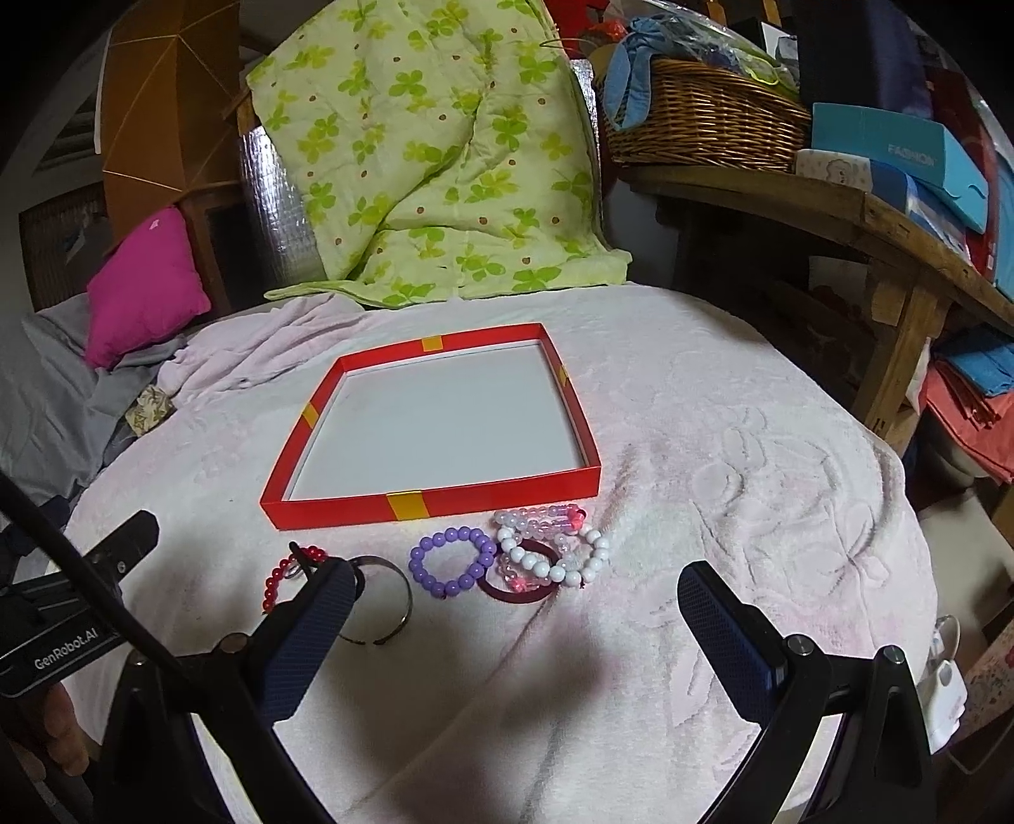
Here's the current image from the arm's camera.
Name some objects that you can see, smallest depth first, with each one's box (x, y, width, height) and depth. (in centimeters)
white bead bracelet: [496, 523, 116, 64], 22.8 cm
purple bead bracelet: [408, 526, 89, 72], 24.2 cm
red bead bracelet: [262, 546, 67, 68], 24.9 cm

